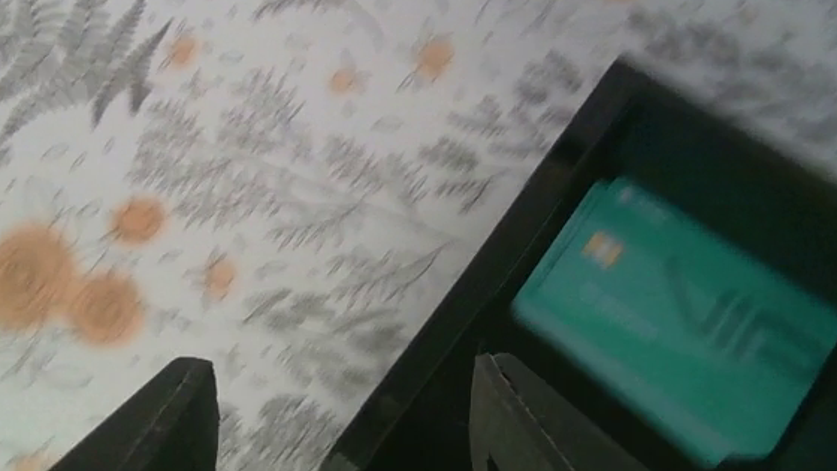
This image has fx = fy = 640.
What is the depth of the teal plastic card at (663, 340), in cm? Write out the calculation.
Real size ≈ 6.6 cm
Edge pixels: (624, 404), (726, 242)
Size in pixels = √((726 - 624)² + (404 - 242)²) = 191 px
Depth = focal length × real size / size in pixels = 640 × 6.6 / 191 = 22.1 cm
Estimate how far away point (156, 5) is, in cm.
30.9
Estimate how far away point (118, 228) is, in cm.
27.8
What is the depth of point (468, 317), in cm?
17.2
